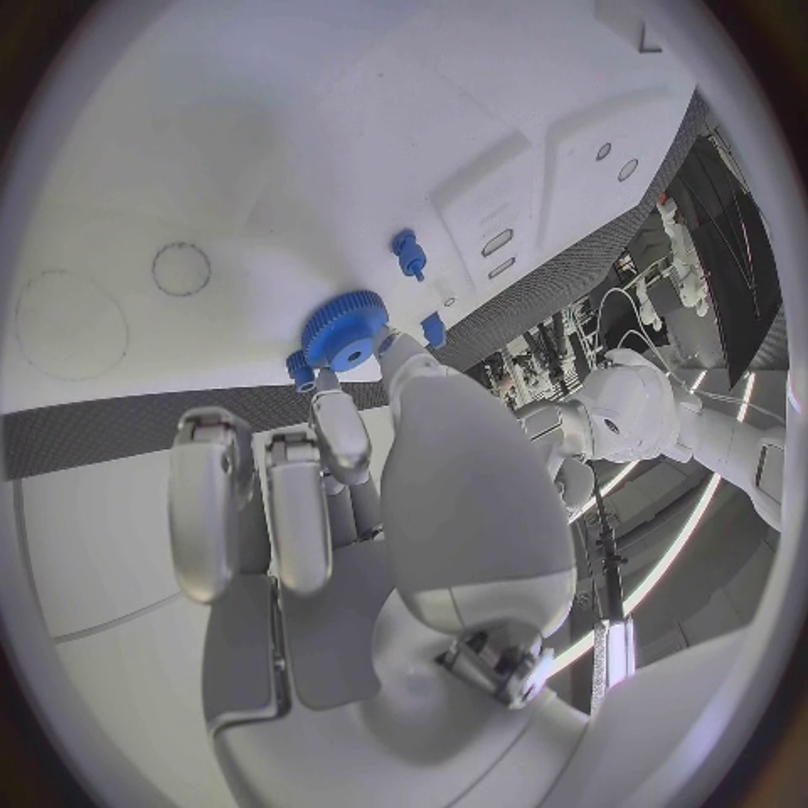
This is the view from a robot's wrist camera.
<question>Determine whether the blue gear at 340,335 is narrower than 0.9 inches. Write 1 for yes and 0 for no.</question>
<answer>0</answer>
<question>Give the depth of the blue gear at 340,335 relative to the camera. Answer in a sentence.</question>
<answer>From where the picture was taken, the blue gear at 340,335 is about 5.4 inches away.</answer>
